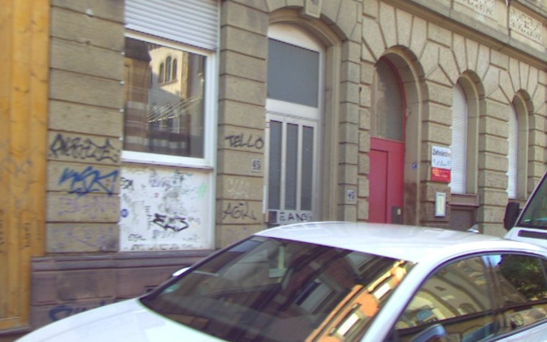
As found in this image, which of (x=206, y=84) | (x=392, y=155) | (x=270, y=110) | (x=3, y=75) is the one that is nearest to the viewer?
(x=3, y=75)

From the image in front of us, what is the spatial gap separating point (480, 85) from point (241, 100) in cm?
601

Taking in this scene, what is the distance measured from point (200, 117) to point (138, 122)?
79 centimetres

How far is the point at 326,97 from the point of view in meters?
8.72

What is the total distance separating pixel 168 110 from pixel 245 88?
923mm

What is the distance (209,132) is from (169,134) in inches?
18.2

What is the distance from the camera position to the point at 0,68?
16.8ft

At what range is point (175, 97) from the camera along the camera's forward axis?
7.31 metres

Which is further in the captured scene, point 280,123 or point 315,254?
point 280,123

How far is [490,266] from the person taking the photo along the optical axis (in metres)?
3.33

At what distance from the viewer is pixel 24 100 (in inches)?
210

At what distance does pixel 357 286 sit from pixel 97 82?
3.21 meters

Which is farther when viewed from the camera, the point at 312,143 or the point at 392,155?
the point at 392,155

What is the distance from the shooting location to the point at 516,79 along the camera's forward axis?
12.5 metres

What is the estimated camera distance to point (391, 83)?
10660mm

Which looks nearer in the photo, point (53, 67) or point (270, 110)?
point (53, 67)

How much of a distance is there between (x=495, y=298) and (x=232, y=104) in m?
3.69

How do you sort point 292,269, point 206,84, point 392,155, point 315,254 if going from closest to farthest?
point 315,254 → point 292,269 → point 206,84 → point 392,155

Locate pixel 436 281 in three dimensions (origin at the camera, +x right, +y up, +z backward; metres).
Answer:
(0.92, -0.62, -3.68)

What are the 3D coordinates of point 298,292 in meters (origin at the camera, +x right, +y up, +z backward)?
(0.17, -0.81, -4.35)

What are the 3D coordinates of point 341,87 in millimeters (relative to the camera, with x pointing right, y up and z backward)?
(896, 1075, -8695)

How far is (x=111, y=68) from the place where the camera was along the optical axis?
5956 millimetres

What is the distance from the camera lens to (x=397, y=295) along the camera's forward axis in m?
4.81
